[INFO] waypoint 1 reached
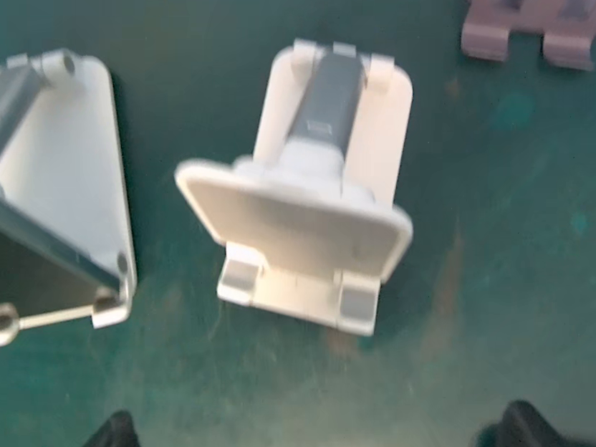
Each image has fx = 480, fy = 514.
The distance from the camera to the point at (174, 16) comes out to 23.4 cm.
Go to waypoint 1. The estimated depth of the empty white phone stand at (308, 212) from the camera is 13.2 cm.
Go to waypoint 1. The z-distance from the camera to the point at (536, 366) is 21.2 cm.
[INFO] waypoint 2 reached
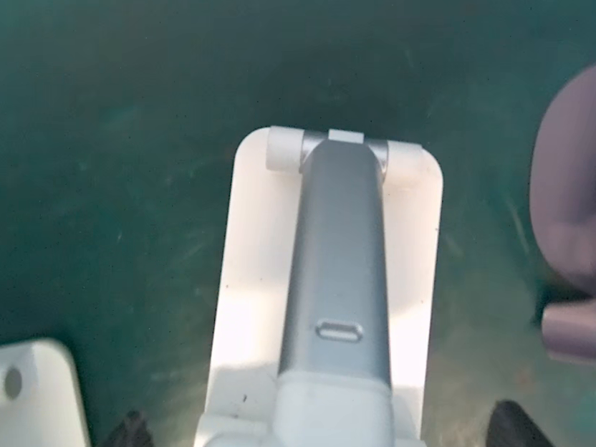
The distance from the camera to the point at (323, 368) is 9.1 cm.
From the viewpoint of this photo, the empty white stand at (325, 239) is 10.9 cm away.
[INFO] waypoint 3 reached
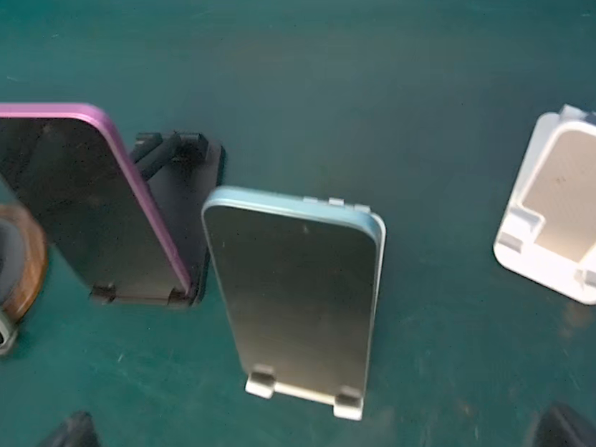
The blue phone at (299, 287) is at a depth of 20.3 cm.
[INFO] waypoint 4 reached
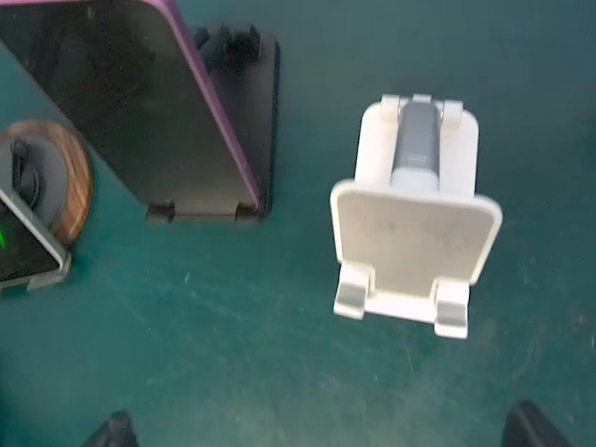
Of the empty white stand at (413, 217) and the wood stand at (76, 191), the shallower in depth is the empty white stand.
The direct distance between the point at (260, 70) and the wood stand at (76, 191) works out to 13.8 cm.
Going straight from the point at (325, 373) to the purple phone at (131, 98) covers 16.9 cm.
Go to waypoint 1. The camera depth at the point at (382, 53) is 22.3 cm.
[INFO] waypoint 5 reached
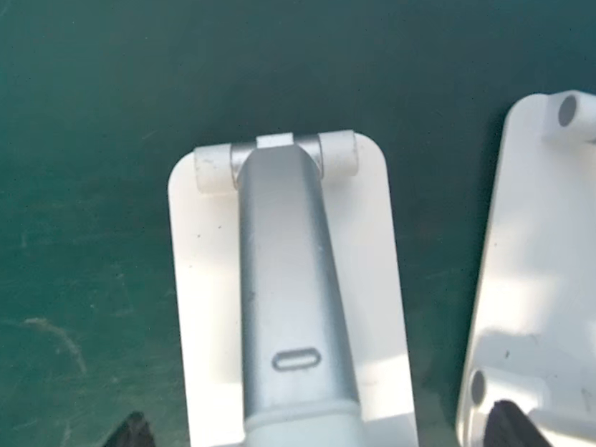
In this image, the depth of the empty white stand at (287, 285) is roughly 9.3 cm.
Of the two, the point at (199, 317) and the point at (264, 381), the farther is the point at (199, 317).
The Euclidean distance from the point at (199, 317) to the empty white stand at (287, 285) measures 5.6 cm.
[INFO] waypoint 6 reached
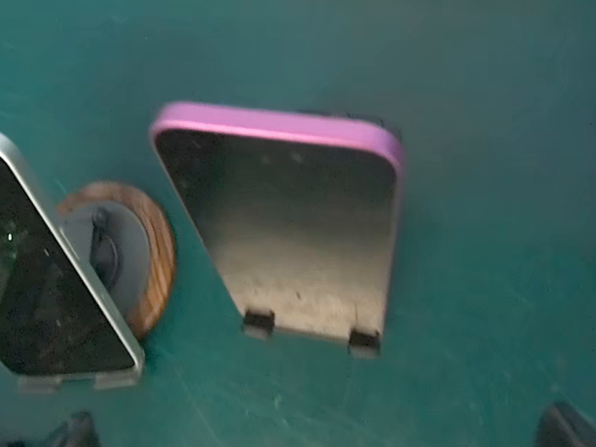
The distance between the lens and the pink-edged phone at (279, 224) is 16.2 cm.
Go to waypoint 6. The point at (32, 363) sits 25.8 cm from the camera.
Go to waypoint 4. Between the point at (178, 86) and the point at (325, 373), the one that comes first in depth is the point at (178, 86).
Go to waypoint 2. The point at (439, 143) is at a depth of 17.0 cm.
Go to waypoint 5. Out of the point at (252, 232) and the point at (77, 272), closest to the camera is the point at (252, 232).
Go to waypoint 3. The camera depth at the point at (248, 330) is 24.3 cm.
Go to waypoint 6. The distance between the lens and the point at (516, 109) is 27.5 cm.
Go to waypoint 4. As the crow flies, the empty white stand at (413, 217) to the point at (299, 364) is 12.3 cm.
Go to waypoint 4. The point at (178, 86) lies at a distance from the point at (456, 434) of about 21.0 cm.
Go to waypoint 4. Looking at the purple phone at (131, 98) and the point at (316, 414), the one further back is the point at (316, 414).
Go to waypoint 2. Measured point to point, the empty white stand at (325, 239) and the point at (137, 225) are 9.2 cm apart.
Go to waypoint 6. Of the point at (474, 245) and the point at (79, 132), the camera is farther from the point at (79, 132).
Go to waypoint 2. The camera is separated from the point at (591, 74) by 16.6 cm.
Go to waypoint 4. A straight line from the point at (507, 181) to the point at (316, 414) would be 16.0 cm long.
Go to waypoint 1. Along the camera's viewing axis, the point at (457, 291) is 21.6 cm out.
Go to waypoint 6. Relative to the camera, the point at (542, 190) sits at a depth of 26.3 cm.
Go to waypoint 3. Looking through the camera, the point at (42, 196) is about 24.7 cm away.
